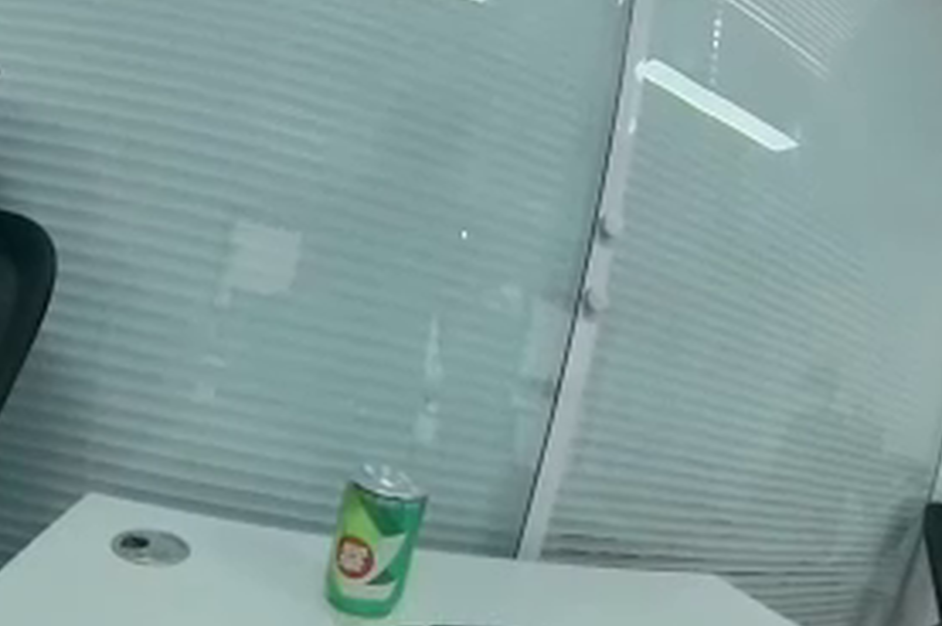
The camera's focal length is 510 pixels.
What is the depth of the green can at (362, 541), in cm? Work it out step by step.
Physical span ≈ 6.2 cm
Edge pixels: (335, 534), (414, 554)
Span in pixels = √((414 - 335)² + (554 - 534)²) = 81 px
Distance from the camera = focal length × physical span / span in pixels = 510 × 6.2 / 81 = 39.0 cm
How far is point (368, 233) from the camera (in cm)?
55.9
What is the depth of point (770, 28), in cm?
66.3
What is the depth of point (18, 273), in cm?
36.8
